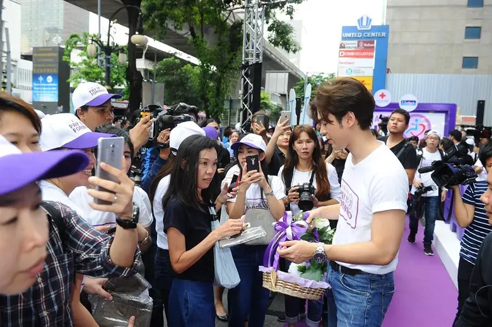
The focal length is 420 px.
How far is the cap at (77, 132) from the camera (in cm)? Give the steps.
Edges: (40, 139), (114, 135)
Real size: about 25.7 cm
Size in the image = sqrt((114 - 40)^2 + (139 - 135)^2) = 74 px
Depth = focal length * real size / size in the image = 420 * 25.7 / 74 = 145.9 cm
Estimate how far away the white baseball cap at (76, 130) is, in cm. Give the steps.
Edges: (40, 139), (114, 135)
Real size: about 25.6 cm
Size in the image = sqrt((114 - 40)^2 + (139 - 135)^2) = 74 px
Depth = focal length * real size / size in the image = 420 * 25.6 / 74 = 145.3 cm
